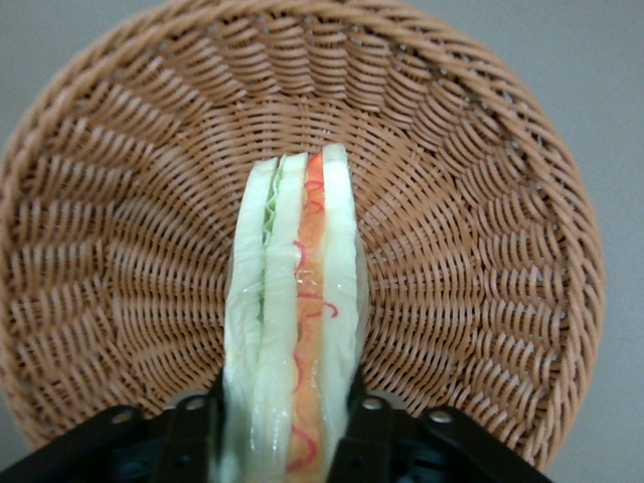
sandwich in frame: Yes
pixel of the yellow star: Not found
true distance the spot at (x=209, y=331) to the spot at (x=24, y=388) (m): 0.093
